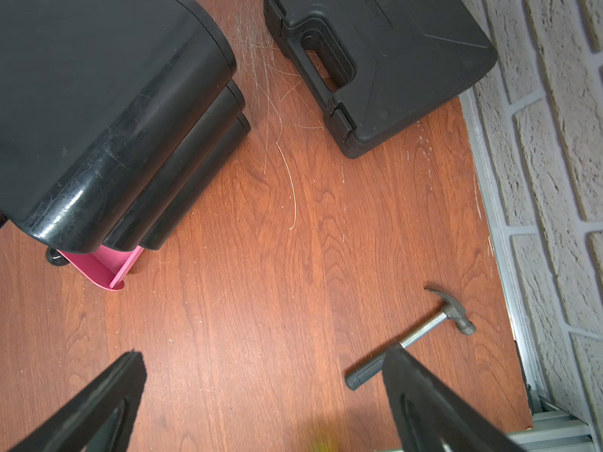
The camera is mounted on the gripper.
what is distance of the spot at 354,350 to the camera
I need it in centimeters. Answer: 33.9 cm
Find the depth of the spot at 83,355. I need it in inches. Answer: 12.0 in
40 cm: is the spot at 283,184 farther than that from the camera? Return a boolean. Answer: False
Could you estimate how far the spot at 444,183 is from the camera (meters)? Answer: 0.368 m
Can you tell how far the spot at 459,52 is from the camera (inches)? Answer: 12.3 in
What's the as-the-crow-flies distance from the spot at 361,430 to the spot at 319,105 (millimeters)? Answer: 396 mm
